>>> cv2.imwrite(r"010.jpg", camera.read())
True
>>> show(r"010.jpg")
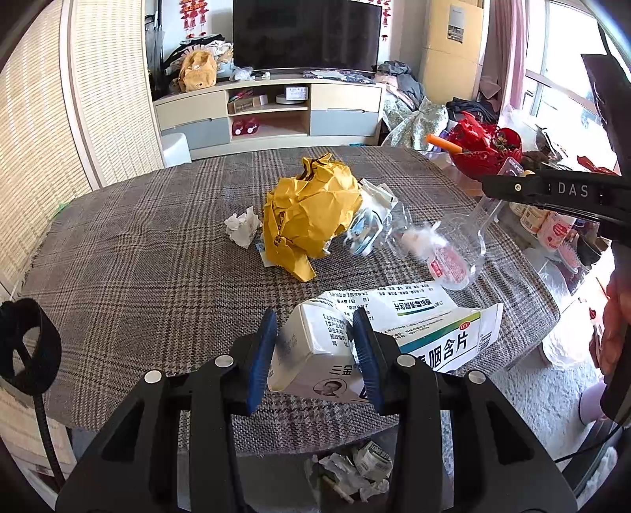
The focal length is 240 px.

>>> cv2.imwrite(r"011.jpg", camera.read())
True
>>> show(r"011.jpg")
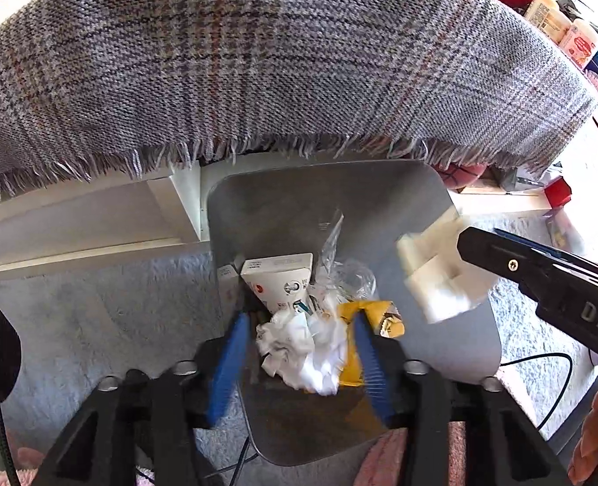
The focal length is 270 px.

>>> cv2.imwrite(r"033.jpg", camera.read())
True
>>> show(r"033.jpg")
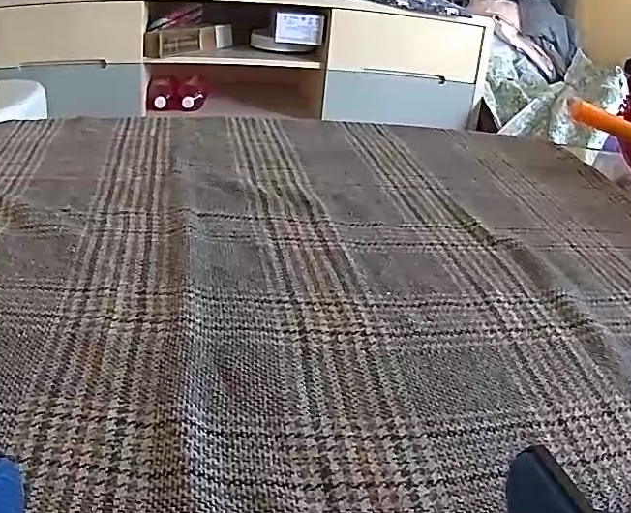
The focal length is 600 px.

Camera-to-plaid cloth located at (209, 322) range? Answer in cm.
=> roughly 31.4 centimeters
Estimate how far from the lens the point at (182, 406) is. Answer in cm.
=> roughly 25.3 centimeters
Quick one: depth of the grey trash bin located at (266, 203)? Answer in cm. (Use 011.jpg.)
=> roughly 18.1 centimeters
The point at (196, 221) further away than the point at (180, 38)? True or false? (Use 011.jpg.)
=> true
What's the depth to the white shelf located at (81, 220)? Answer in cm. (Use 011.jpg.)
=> roughly 26.2 centimeters
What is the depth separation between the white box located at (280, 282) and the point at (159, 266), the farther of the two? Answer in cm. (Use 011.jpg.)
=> roughly 11.3 centimeters
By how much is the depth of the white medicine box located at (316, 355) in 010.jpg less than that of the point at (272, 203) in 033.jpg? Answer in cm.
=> 35.9 centimeters
